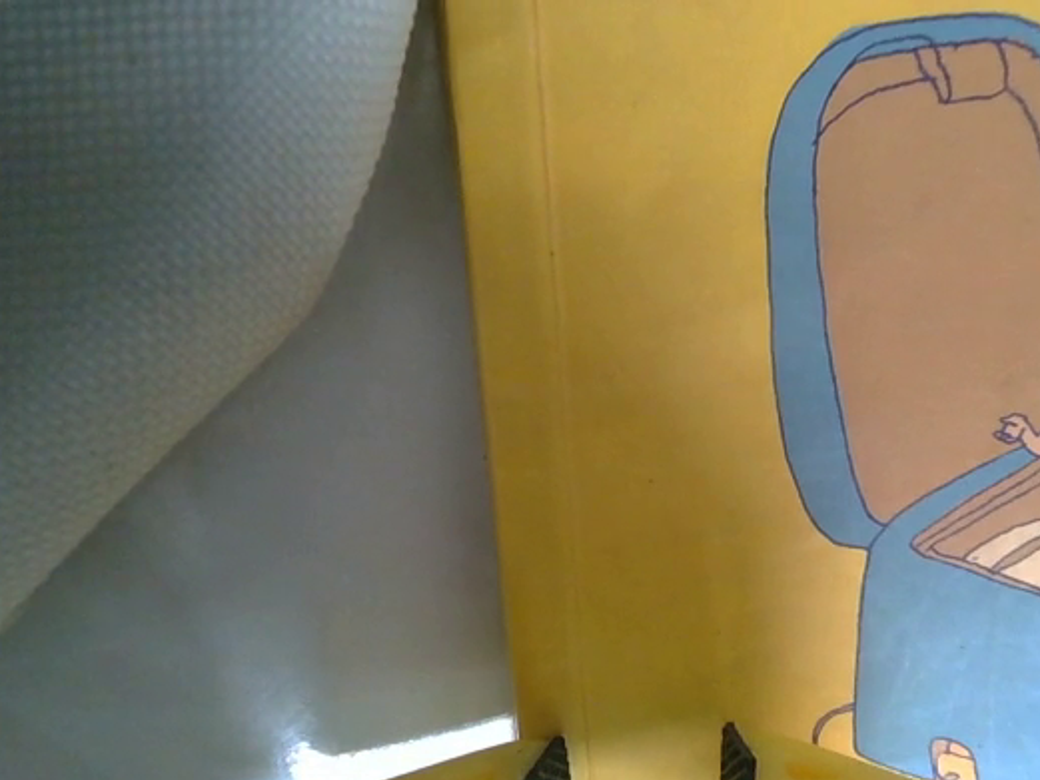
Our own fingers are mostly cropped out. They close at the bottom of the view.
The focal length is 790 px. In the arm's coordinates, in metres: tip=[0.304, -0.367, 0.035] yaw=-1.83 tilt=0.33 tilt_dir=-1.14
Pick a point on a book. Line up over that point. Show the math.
Book: pixel (871, 298)
Where the gripper would land: (639, 762)
Offset right in the picture: about 0.025 m
Offset up in the picture: about 0.054 m
Picture right, in the arm's axes = (cos(yaw), sin(yaw)) = (cos(-1.83), sin(-1.83)) = (-0.256, -0.967)
Picture up, in the arm's axes = (-sin(yaw), cos(yaw)) = (0.967, -0.256)
Move = offset right * picture right + offset up * picture up = 0.025 * (-0.256, -0.967) + 0.054 * (0.967, -0.256) = (0.046, -0.038) m
Goal = tip + move = (0.304, -0.367) + (0.046, -0.038) = (0.350, -0.405) m
Distance to move = sqrt(0.046^2 + (-0.038)^2) = 0.060 m
Lined up before the move (within 0.02 m)? 0.060 >= 0.02, so no
